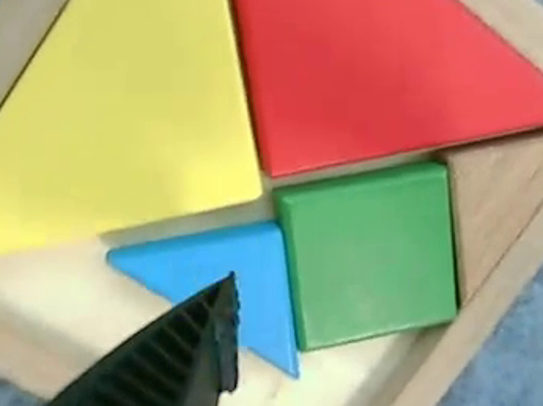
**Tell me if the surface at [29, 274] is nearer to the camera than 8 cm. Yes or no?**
no

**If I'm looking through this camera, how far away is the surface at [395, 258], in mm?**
About 150 mm.

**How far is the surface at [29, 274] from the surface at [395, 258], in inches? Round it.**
Around 3 in, point to point.

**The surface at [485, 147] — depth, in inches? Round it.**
Looks like 6 in.

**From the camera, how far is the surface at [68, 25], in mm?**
Somewhere near 126 mm.

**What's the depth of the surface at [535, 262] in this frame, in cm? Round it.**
The depth is 16 cm.

